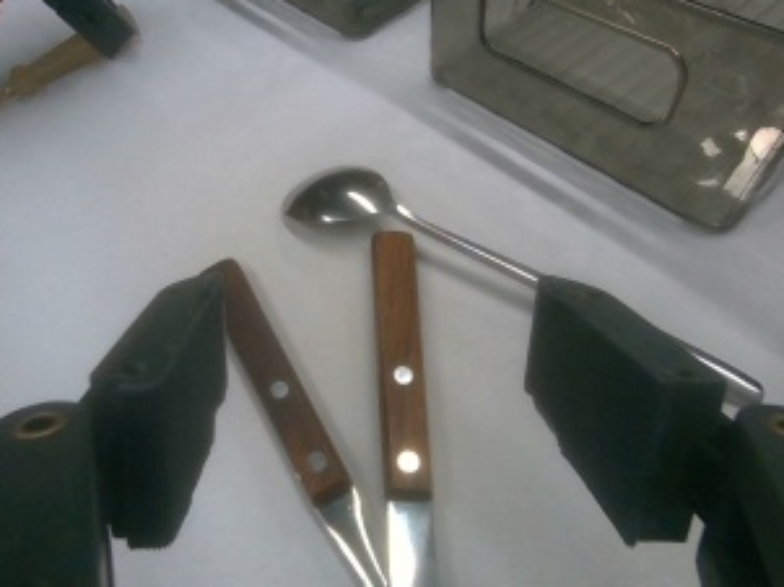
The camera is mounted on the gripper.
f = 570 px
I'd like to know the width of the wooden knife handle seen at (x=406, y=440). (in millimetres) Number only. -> 14
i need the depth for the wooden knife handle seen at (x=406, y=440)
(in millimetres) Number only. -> 165
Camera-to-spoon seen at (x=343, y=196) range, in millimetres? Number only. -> 229
